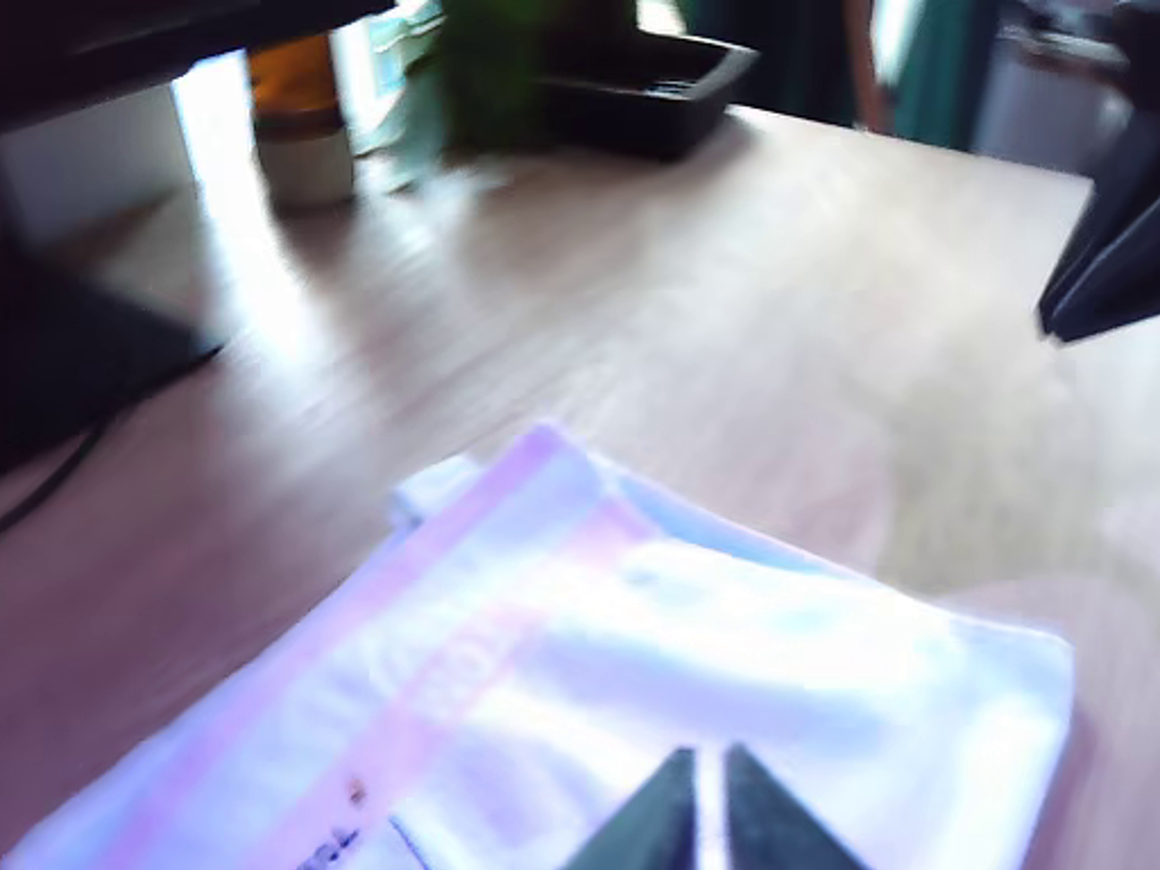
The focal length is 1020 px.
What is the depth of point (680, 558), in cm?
39.1
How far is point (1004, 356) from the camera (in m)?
0.510
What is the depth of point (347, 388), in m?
0.472
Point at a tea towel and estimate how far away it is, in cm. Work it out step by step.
Location: (617, 683)
Edge pixels: (179, 716), (1073, 674)
Apparent size = sqrt((1073 - 179)^2 + (716 - 674)^2) = 895 px
Actual size ≈ 29.4 cm
Distance = focal length * actual size / apparent size = 1020 * 29.4 / 895 = 33.5 cm
